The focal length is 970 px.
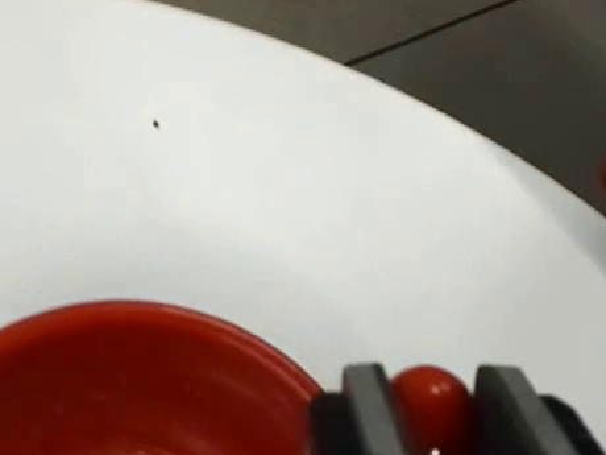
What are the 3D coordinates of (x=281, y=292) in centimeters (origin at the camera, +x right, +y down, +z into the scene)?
(-0.9, 2.5, 37.6)

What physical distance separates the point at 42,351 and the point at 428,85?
109.5cm

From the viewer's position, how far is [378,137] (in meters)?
0.410

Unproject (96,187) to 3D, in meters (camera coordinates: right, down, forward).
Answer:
(-0.080, -0.015, 0.373)

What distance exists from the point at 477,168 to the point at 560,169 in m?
0.957

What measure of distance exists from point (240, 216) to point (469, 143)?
0.348 feet

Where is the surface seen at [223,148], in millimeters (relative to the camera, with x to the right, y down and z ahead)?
(-32, -31, 392)

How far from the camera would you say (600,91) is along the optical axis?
139.2 centimetres

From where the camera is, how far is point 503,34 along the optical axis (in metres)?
1.392

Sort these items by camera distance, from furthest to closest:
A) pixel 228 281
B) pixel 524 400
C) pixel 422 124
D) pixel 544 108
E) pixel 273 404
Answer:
1. pixel 544 108
2. pixel 422 124
3. pixel 228 281
4. pixel 273 404
5. pixel 524 400

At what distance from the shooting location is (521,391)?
0.521 feet

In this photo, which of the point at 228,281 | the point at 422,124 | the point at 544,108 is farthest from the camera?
the point at 544,108

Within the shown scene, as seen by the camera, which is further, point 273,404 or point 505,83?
point 505,83

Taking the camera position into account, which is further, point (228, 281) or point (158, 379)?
point (228, 281)

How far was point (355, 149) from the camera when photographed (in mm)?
405

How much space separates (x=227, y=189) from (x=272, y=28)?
37.82 inches

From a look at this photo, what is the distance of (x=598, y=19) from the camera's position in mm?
1439

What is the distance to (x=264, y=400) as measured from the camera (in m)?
0.304

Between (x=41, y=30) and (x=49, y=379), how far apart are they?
0.157m

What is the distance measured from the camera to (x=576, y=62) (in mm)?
1401

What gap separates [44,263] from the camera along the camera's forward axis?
358mm

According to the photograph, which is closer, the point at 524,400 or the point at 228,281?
the point at 524,400

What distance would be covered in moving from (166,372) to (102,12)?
16.6 centimetres
